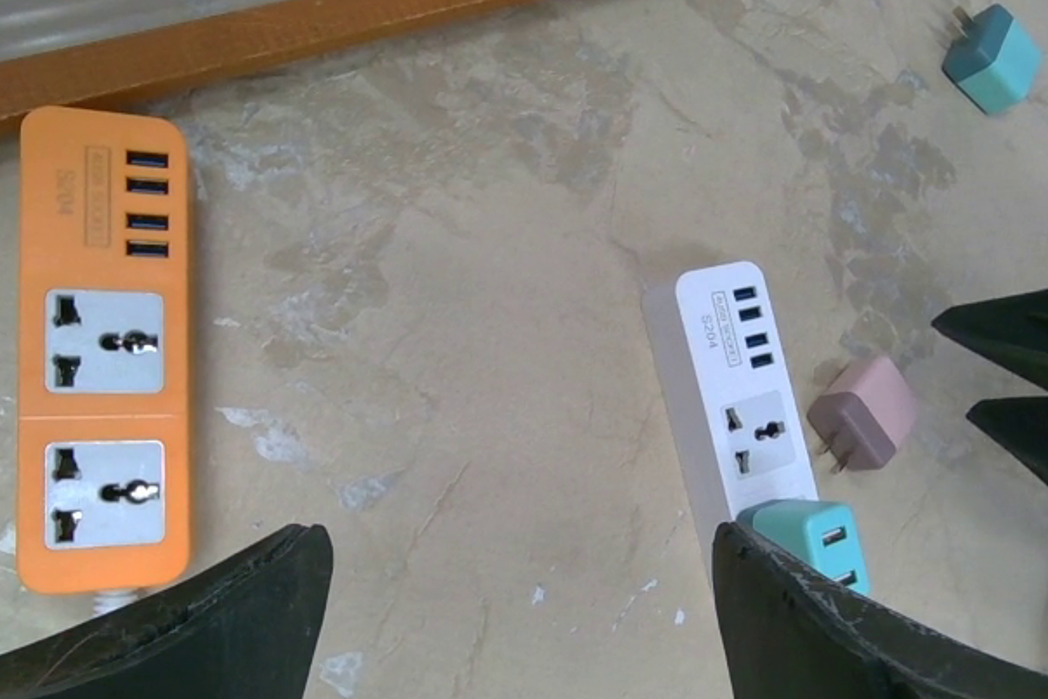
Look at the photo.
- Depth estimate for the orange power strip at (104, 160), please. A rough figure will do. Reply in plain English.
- The depth is 24 cm.
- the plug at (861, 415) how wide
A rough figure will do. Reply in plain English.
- About 5 cm across.
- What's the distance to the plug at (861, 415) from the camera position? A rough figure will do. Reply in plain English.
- Depth: 36 cm.
